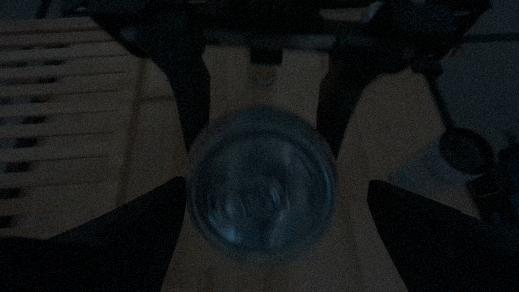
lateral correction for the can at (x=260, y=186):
left by 1.1 centimeters
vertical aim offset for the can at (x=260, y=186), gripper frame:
up by 0.9 centimeters
